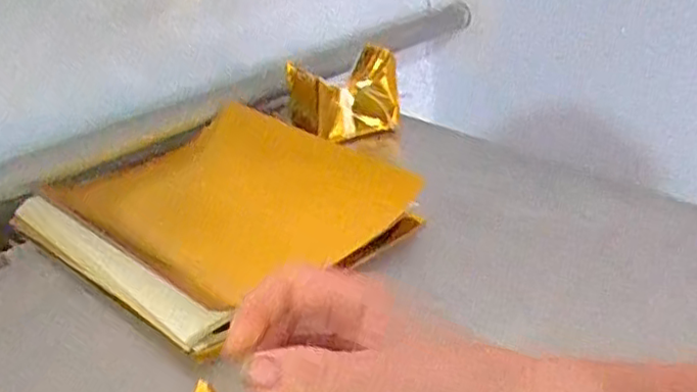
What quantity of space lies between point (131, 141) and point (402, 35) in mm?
495

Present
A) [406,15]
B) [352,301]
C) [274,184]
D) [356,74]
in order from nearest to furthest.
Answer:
[352,301] < [274,184] < [356,74] < [406,15]

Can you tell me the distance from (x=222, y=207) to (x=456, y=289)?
9.24 inches

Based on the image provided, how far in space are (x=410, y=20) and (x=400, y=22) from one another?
2.2 cm

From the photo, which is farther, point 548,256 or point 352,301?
point 548,256

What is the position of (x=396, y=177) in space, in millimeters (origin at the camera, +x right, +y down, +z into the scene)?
(37, -15, 539)

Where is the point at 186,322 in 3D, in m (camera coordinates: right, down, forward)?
(-0.100, 0.078, 0.424)

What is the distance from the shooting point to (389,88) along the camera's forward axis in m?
0.66

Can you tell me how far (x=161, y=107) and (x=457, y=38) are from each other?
0.44 m

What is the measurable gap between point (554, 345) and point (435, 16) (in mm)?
509

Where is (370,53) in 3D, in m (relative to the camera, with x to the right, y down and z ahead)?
(0.021, -0.139, 0.675)

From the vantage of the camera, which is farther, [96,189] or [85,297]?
[96,189]

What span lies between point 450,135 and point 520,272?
0.556 ft

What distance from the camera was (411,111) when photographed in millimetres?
1157

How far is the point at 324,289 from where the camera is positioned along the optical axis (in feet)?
0.99

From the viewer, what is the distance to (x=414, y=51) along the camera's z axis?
1.02 m

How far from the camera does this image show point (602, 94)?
0.85 metres

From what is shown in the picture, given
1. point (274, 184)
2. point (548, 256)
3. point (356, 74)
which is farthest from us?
point (356, 74)

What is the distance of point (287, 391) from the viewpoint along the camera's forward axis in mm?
279

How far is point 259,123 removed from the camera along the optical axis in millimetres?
621

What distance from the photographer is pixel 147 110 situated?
2.167ft

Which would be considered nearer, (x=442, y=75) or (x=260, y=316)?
(x=260, y=316)

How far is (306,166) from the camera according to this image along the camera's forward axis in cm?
59.8
